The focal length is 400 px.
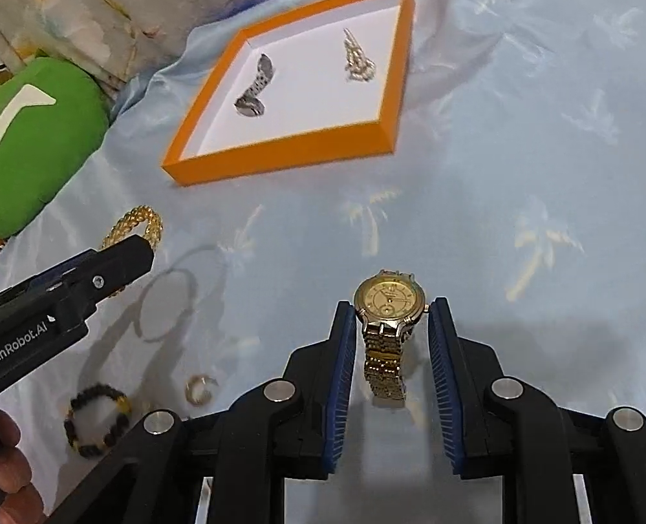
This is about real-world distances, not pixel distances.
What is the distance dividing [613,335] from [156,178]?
0.394 metres

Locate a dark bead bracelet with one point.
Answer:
(97,418)

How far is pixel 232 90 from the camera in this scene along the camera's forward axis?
0.396 meters

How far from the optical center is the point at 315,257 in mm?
226

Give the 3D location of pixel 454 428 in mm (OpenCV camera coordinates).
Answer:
(25, 35, 74)

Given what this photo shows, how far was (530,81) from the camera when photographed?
22.9 cm

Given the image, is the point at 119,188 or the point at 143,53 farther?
the point at 143,53

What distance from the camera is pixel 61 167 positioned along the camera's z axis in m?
0.525

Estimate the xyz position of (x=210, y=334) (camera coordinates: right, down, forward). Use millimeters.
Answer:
(-66, 42, 225)

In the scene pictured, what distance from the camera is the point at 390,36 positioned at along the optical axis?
31.5cm

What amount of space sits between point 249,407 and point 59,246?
1.450 ft

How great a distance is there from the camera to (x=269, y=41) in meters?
0.408

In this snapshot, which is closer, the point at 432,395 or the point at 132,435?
the point at 132,435

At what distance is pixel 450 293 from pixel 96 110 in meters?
0.641

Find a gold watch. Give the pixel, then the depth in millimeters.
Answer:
(389, 298), 126 millimeters

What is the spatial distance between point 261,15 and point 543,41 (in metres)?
0.308

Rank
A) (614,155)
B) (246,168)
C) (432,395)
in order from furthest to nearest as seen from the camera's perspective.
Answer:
1. (246,168)
2. (614,155)
3. (432,395)

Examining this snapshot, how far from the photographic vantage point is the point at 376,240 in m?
0.214

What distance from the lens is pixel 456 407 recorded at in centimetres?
7.7
